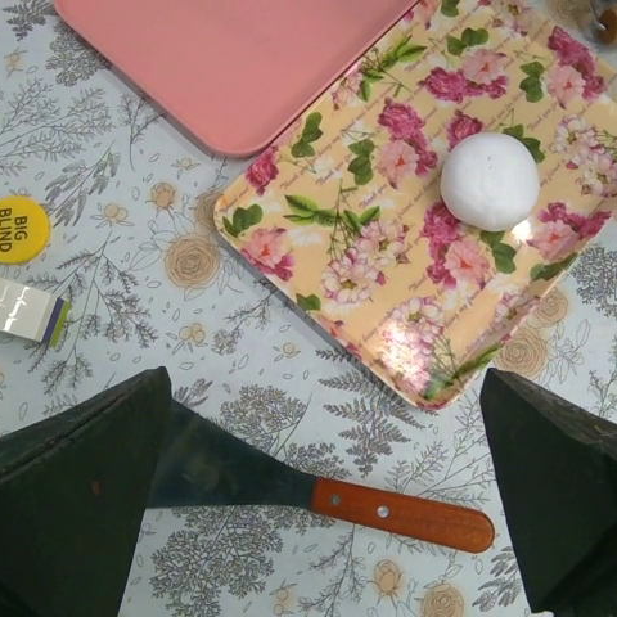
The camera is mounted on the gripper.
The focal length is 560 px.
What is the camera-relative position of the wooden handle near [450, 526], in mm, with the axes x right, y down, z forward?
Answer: (72, 131, 341)
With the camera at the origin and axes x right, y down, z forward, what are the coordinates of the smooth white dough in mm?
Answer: (103, -94, 366)
